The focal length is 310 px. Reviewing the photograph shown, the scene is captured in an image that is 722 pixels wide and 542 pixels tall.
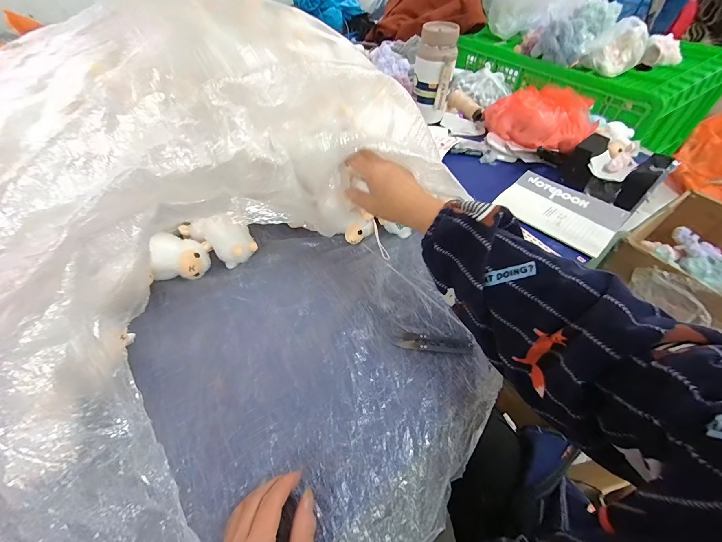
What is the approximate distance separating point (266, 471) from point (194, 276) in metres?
0.29

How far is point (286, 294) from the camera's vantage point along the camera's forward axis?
18.36 inches

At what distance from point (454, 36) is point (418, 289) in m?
0.60

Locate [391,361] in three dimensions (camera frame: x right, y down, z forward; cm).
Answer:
(3.9, 11.7, 40.1)

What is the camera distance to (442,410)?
35.9 centimetres

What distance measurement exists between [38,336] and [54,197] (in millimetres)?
160

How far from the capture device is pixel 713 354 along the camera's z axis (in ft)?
0.68

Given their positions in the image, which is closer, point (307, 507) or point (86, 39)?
point (307, 507)

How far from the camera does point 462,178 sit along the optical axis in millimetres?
705

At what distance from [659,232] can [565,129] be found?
2.799ft

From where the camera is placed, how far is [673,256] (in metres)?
1.06

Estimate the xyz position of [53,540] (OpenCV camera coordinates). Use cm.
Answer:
(-21.0, 18.4, 21.2)

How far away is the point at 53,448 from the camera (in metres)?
0.22

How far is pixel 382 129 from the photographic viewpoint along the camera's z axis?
0.41 meters

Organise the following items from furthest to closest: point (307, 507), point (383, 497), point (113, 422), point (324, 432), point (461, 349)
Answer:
point (461, 349) → point (324, 432) → point (383, 497) → point (307, 507) → point (113, 422)

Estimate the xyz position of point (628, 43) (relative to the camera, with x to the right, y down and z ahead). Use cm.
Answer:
(67.6, -57.4, 78.2)

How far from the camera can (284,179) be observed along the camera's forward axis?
359 millimetres

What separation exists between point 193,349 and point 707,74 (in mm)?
1374

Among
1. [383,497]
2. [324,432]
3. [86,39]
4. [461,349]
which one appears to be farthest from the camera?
[86,39]

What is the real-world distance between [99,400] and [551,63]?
1123 millimetres

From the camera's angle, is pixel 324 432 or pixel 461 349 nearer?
pixel 324 432

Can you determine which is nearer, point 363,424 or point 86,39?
point 363,424

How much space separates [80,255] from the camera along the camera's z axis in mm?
264
